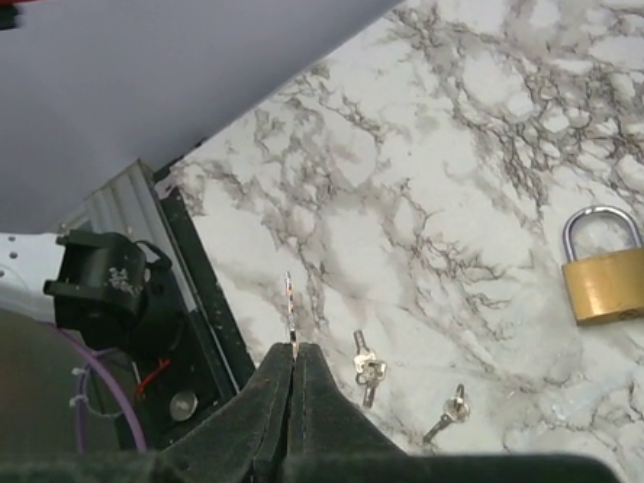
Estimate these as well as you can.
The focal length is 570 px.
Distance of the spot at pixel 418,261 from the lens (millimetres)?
Approximately 515 millimeters
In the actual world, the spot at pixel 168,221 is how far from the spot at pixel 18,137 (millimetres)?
Approximately 205 millimeters
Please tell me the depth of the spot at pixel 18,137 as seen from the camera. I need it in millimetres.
Approximately 687 millimeters
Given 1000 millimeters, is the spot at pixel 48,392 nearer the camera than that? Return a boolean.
True
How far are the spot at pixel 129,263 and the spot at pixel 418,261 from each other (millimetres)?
Approximately 255 millimeters
